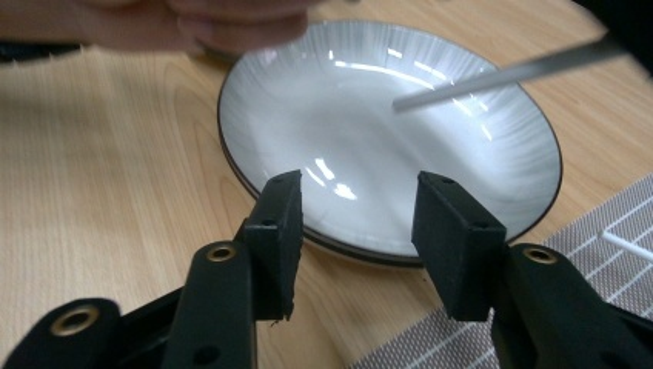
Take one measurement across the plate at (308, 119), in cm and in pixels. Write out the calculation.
Actual size ≈ 16.8 cm
Opposite edges: (221, 88), (553, 199)
Size in pixels = √((553 − 221)² + (199 − 88)²) = 350 px
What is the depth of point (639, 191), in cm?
21.6
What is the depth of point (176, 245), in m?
0.158
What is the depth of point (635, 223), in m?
0.198
